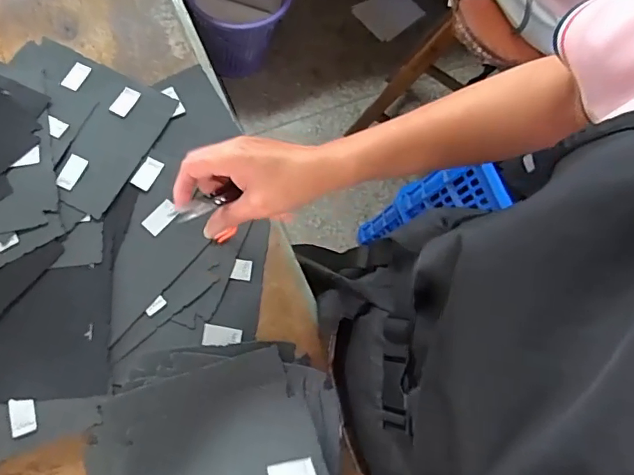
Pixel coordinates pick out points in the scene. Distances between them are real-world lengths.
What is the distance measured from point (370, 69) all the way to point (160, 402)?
1.378 meters

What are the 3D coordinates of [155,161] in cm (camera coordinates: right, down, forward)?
(-17.5, -8.3, 48.9)

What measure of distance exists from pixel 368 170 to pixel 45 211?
0.316 metres

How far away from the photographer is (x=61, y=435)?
1.308 feet

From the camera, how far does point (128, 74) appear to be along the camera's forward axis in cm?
52.0

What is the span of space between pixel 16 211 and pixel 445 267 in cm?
39.3

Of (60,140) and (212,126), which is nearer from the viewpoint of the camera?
(60,140)

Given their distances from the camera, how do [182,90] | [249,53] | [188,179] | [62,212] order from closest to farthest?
[188,179] → [62,212] → [182,90] → [249,53]

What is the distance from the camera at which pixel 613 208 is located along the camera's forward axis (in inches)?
8.47

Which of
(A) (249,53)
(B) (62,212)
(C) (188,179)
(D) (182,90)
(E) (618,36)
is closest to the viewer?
(E) (618,36)

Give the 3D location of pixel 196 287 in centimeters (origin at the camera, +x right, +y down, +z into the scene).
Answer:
(-12.1, 4.8, 46.8)

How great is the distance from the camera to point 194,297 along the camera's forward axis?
0.464 m

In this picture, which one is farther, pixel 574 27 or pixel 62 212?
pixel 62 212

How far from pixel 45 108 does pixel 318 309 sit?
0.366 meters

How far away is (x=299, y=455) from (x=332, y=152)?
0.253 metres

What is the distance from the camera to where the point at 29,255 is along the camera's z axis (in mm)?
425

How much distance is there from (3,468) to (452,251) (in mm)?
413

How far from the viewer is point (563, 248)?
0.754 ft

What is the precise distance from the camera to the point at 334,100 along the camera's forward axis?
1478mm

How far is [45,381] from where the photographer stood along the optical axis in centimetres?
40.5

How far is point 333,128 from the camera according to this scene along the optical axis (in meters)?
1.454

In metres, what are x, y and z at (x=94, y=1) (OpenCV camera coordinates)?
(-0.282, -0.301, 0.539)

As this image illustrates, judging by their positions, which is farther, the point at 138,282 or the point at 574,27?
the point at 138,282
